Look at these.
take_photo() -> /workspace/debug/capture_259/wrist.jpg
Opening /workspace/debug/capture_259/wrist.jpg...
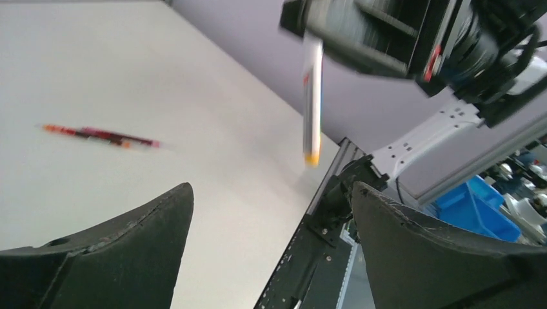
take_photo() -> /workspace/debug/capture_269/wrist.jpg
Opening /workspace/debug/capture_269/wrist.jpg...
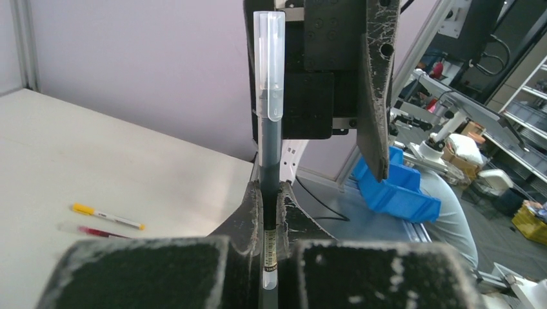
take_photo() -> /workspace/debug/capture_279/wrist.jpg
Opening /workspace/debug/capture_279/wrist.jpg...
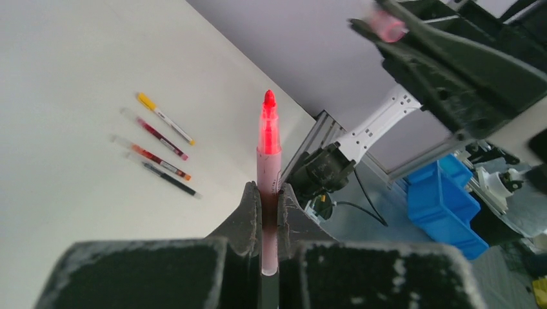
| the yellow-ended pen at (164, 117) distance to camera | 53.6 cm |
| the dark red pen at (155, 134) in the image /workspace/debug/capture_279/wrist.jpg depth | 51.1 cm |
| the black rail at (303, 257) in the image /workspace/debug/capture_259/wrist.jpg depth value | 49.7 cm |
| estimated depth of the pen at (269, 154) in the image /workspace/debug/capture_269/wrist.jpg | 12.2 cm |
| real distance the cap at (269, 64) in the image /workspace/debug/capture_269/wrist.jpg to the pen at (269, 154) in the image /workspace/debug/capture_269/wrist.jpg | 3.8 cm |
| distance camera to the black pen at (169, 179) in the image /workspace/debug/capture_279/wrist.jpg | 48.3 cm |
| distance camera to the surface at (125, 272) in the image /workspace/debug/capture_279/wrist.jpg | 3.2 cm |
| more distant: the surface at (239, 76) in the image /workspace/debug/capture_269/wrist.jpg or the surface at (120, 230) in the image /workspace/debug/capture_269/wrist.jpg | The surface at (239, 76) in the image /workspace/debug/capture_269/wrist.jpg |
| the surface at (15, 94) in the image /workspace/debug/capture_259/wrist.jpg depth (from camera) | 41.9 cm |
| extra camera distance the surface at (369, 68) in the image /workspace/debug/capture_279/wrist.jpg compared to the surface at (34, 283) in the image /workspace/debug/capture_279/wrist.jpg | 40.4 cm |
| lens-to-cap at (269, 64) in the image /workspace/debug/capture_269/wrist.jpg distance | 10.8 cm |
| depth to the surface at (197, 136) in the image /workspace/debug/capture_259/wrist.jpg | 55.6 cm |
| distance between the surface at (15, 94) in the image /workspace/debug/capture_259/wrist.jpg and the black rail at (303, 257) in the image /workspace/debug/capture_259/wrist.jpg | 53.2 cm |
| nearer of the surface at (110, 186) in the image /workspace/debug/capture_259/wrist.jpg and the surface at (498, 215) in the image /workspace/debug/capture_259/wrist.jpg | The surface at (110, 186) in the image /workspace/debug/capture_259/wrist.jpg |
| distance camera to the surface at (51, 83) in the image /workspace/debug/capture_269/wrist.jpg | 85.0 cm |
